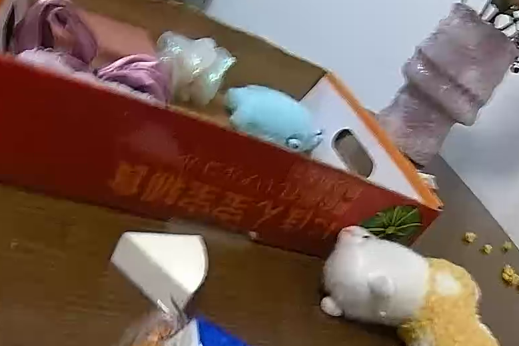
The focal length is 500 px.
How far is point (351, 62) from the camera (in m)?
1.173
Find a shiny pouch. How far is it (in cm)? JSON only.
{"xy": [192, 63], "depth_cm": 38.2}
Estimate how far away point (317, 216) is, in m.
0.313
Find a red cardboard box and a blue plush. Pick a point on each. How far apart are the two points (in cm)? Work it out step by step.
Red cardboard box: at (130, 167), depth: about 24.8 cm
Blue plush: at (269, 121), depth: about 41.7 cm
Gap in the image plane: about 10.6 cm
Depth gap = 41.7 - 24.8 = 16.9 cm
Straight-line distance = sqrt(gap in the image plane^2 + depth gap^2) = sqrt(10.6^2 + 16.9^2) = 19.9 cm
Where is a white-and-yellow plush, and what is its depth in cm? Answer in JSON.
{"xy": [410, 307], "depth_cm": 29.6}
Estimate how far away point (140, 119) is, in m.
0.228
